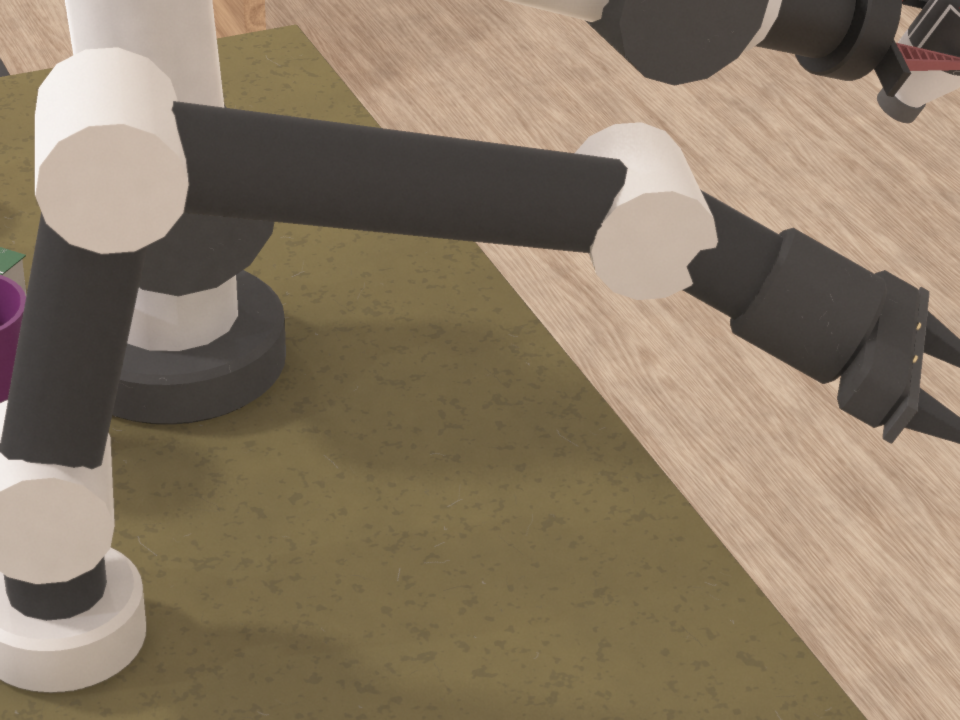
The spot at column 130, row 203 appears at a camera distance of 95.2 cm.
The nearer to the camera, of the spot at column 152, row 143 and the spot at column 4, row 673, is the spot at column 152, row 143.
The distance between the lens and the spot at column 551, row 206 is 107.8 cm.
